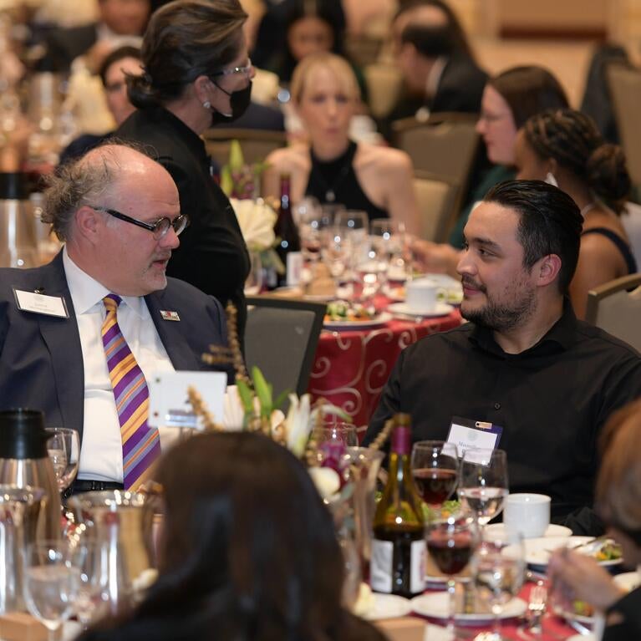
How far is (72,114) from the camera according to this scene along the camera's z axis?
1439 cm

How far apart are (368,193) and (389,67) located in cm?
854

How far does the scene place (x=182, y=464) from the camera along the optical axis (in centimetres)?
285

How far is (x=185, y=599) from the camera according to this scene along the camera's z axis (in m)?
2.75

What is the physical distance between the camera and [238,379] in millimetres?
3938

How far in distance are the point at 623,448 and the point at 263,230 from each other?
525 cm

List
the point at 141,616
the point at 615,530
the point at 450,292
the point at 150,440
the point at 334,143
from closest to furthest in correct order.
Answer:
the point at 141,616 → the point at 615,530 → the point at 150,440 → the point at 450,292 → the point at 334,143

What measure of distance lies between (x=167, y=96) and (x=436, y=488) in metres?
2.93

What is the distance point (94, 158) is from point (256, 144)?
7969mm

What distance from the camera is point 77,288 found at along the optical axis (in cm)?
569

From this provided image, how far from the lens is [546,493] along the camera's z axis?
538cm

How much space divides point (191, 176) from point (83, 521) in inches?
121

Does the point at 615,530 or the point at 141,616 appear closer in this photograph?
the point at 141,616

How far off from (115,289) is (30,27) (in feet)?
46.4

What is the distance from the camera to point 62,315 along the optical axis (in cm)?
556

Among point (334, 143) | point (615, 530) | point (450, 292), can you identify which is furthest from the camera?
point (334, 143)

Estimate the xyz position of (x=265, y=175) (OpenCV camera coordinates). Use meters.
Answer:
(-0.26, -0.68, 11.47)

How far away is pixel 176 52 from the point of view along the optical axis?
702 centimetres

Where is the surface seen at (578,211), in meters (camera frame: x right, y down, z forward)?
(0.62, -0.26, 5.87)

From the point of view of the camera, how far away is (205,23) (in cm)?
700

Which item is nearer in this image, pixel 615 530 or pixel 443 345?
pixel 615 530

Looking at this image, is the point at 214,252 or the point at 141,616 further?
the point at 214,252

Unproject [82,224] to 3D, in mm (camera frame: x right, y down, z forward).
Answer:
(-558, -225, 5758)
